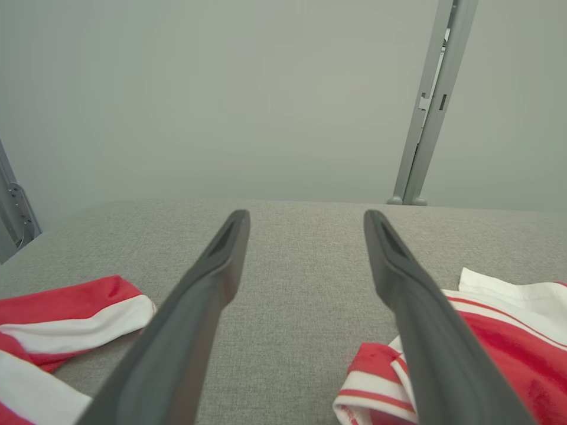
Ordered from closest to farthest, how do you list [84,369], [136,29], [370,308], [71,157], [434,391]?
[434,391] < [84,369] < [370,308] < [136,29] < [71,157]

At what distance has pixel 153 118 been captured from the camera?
2.140 feet

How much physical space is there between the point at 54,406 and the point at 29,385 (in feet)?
0.071

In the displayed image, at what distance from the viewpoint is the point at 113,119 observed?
65.4 cm

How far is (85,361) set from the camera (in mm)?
210

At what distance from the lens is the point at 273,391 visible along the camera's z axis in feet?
0.642

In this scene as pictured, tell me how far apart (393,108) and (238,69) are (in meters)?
0.352

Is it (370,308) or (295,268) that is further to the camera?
(295,268)

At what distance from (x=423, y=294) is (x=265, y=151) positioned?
64.6 centimetres

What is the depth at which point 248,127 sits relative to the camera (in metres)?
0.662

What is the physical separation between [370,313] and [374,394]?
4.02 inches

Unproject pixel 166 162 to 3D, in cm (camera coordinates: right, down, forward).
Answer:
(-28.4, -12.4, 70.5)

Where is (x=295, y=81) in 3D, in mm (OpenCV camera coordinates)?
(25, -282, 611)

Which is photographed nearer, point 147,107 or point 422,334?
point 422,334

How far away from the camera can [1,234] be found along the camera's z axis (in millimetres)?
650

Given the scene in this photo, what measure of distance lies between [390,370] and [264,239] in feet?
0.674

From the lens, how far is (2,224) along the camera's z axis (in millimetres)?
648

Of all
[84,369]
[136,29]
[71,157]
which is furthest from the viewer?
[71,157]

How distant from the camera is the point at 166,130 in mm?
666

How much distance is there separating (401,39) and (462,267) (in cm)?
49.3

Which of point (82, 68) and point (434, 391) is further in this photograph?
point (82, 68)

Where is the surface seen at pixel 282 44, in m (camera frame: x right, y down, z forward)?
(-0.002, -0.344, 0.577)

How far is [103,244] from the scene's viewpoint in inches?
13.20
